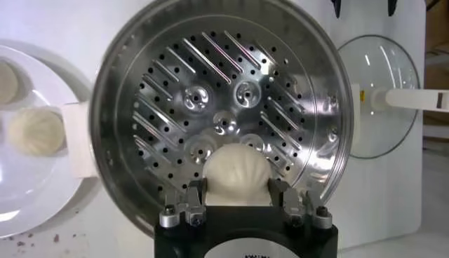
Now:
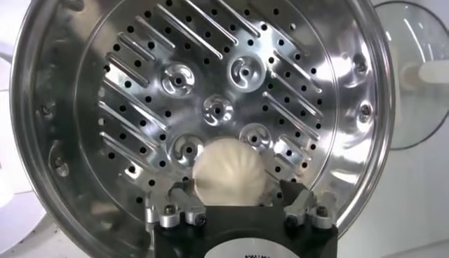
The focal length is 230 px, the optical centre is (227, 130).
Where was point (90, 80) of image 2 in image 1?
[128, 94]
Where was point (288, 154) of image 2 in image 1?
[276, 159]
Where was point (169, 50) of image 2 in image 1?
[190, 74]
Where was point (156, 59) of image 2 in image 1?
[180, 81]
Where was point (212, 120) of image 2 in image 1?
[220, 130]
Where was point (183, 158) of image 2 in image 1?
[196, 157]
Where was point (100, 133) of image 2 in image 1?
[133, 135]
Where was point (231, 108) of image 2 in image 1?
[234, 121]
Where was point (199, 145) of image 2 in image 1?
[209, 148]
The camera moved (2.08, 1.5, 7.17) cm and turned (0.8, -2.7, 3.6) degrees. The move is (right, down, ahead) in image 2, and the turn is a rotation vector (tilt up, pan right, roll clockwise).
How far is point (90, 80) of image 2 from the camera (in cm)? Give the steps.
Match in image 1: (128, 94)
Lens distortion: small
Without the rotation = (128, 94) rotated by (-0.8, 2.7, -3.6) degrees = (139, 104)
Shift in x = 139 − 90 = 49 px
Pixels from centre = 139 − 227 = -88 px
Depth = (focal length × move right − pixels from centre × move ahead) / shift = (230 × 2.08 − (-88) × 7.17) / 49 = (478.4 − (-630.96)) / 49 = 1109.36 / 49 = 22.6 cm
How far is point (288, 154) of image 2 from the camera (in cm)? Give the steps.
Match in image 1: (276, 159)
Lens distortion: small
Without the rotation = (276, 159) rotated by (-0.8, 2.7, -3.6) degrees = (289, 159)
Shift in y = 159 − 154 = 5 px, too small to triangulate
Depth ≈ 26.5 cm
